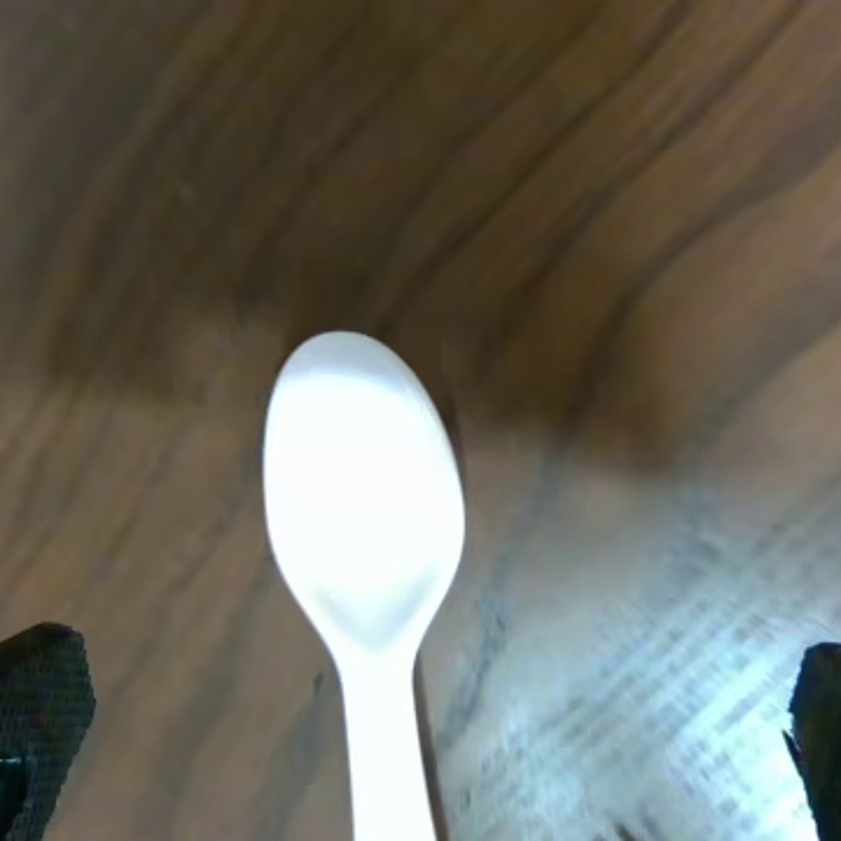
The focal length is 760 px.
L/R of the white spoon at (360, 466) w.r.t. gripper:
Left
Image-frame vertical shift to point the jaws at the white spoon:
Up
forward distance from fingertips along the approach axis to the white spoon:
1.6 inches
